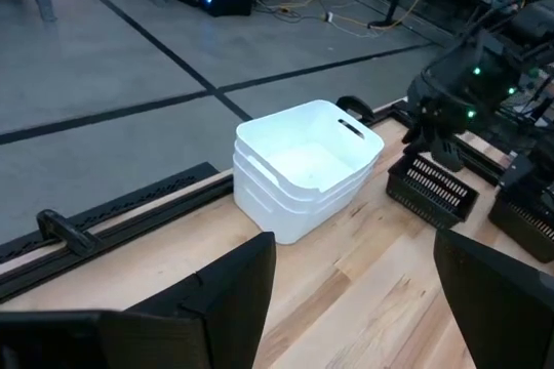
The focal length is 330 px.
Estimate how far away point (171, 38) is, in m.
2.65
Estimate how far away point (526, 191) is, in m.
0.71
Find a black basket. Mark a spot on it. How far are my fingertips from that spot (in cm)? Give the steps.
Where the fingertips would meet: pixel (355, 245), depth ~ 11.0 cm
Black basket: pixel (431, 204), depth ~ 56.2 cm
Ahead = object depth - fingertip depth = 56.2 - 11.0 = 45.2 cm
Right of the fingertips ~ 17.1 cm
Down from the fingertips ~ 0.9 cm
Total distance = sqrt(ahead**2 + right**2 + down**2) = sqrt(45.2**2 + 17.1**2 + 0.9**2) = 48.3 cm
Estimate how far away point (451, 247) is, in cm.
9.2
